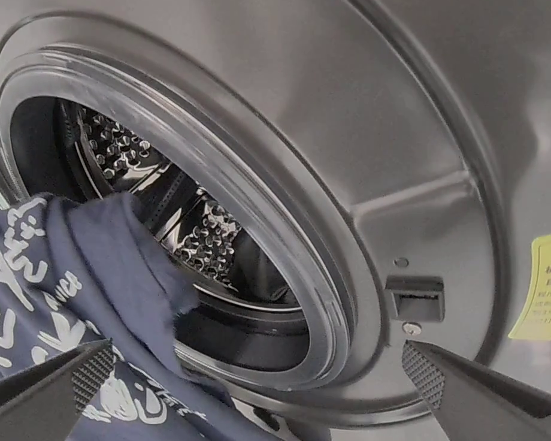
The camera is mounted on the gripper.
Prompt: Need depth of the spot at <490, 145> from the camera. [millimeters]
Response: Close to 63 millimeters.

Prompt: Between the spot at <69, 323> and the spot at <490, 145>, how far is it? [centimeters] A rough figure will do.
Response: They're about 21 centimeters apart.

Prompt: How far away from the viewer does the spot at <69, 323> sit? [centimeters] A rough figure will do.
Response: Somewhere near 16 centimeters.

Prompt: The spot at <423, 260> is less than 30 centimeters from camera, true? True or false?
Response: True.

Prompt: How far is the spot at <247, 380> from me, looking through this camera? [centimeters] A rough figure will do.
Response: I'd estimate 30 centimeters.

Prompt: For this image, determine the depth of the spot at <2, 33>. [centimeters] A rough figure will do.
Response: About 12 centimeters.

